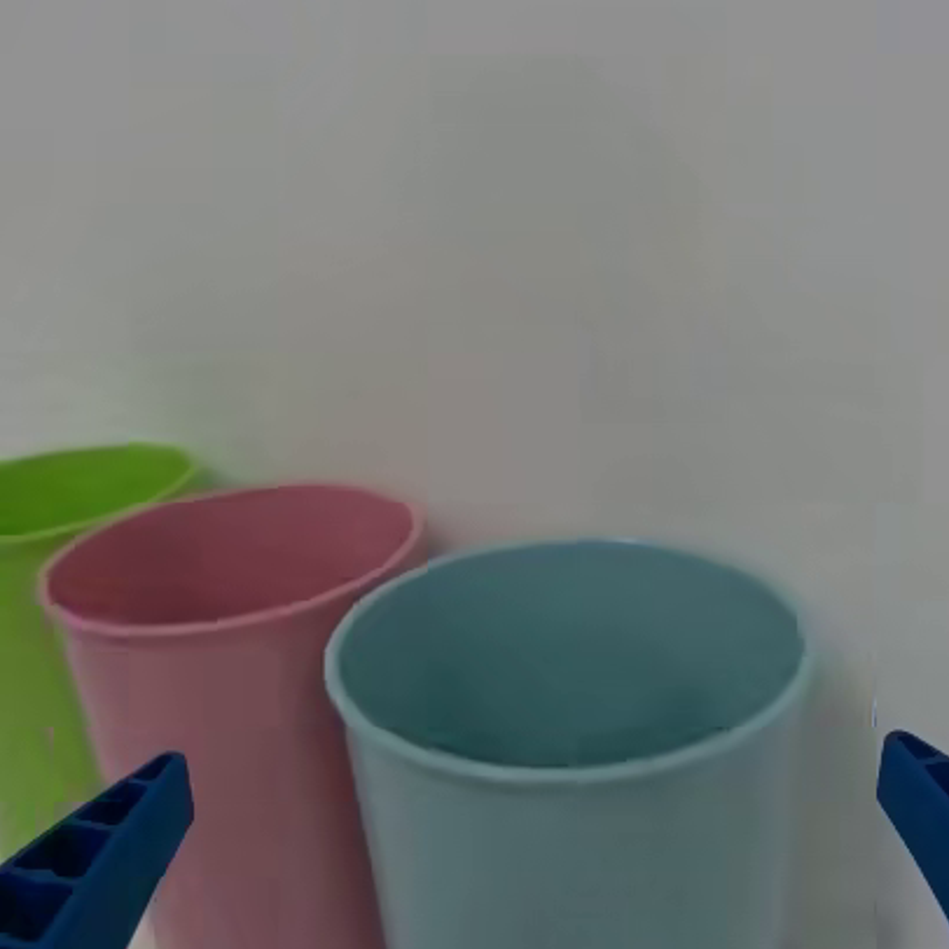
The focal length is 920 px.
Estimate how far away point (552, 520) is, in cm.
42.8
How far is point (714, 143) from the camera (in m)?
0.334
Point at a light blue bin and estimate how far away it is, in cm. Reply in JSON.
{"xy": [576, 851], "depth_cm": 26.0}
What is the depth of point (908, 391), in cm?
32.5
